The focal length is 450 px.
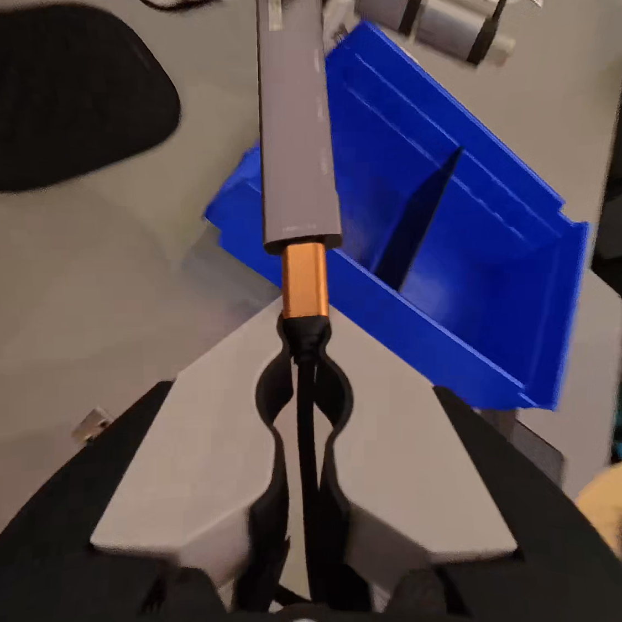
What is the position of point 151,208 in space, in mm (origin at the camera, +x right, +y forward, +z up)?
(-126, 355, 78)

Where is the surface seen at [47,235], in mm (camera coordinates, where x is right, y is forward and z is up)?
(-184, 312, 51)

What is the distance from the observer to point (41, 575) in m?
0.057

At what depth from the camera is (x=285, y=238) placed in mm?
121

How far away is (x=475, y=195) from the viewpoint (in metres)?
0.461

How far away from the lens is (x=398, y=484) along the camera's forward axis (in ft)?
0.235

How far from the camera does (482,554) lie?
0.061m

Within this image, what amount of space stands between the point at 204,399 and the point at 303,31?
12.3 centimetres

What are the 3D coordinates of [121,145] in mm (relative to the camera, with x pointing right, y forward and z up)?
(-146, 349, 124)

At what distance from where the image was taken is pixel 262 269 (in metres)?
0.365

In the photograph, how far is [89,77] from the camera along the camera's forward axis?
1.146 feet

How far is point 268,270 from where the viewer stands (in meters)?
0.365

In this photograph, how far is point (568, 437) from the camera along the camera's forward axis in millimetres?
480
